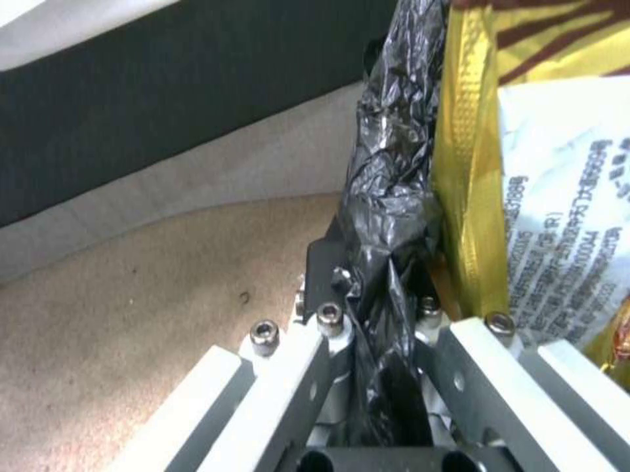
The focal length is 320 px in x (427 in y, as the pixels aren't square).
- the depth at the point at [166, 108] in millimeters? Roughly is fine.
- Approximately 318 millimeters
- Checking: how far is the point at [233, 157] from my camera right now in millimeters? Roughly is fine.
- Approximately 468 millimeters
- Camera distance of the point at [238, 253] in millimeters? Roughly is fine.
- Approximately 535 millimeters
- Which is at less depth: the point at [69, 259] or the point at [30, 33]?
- The point at [30, 33]
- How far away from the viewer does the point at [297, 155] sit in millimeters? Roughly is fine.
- Approximately 453 millimeters
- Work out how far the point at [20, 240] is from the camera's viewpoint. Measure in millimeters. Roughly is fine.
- Approximately 517 millimeters
